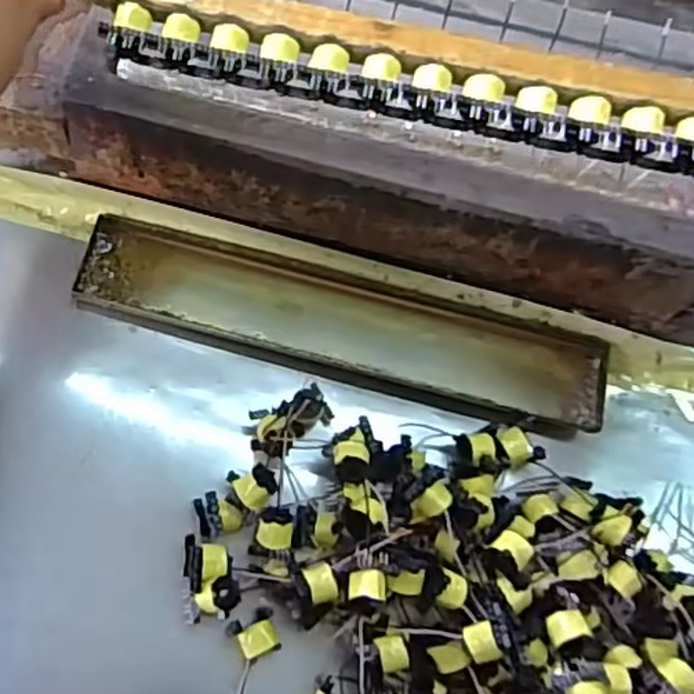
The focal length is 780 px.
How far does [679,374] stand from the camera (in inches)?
19.19

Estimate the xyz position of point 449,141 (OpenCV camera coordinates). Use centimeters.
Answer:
(4.7, -10.1, 40.2)

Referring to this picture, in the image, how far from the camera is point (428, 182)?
38.8cm

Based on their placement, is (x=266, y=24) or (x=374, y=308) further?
(x=374, y=308)

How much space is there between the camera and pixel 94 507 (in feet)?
1.299

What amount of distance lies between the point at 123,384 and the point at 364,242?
0.155 metres

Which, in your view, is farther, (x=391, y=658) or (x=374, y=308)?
(x=374, y=308)

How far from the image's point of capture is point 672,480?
46.8cm

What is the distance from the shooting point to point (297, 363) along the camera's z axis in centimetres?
44.4

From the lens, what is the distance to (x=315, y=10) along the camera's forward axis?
14.23 inches

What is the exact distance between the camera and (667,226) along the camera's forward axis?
399 mm

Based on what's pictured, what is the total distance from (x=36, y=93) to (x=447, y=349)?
0.868 feet

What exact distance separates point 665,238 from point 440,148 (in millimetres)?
112

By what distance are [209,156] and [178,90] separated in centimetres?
3.5

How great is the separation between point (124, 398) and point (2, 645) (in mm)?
142

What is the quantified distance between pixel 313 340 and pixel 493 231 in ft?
0.370

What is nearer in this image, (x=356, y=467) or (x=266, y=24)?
(x=266, y=24)

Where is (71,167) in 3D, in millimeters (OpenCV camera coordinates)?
(-156, -102, 422)

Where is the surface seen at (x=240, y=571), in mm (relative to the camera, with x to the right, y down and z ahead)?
(-54, 113, 385)

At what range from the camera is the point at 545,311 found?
0.473 m

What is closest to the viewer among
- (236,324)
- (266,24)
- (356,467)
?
(266,24)

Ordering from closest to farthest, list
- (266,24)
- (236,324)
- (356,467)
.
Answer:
(266,24)
(356,467)
(236,324)

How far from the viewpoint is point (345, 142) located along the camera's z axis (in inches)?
15.33
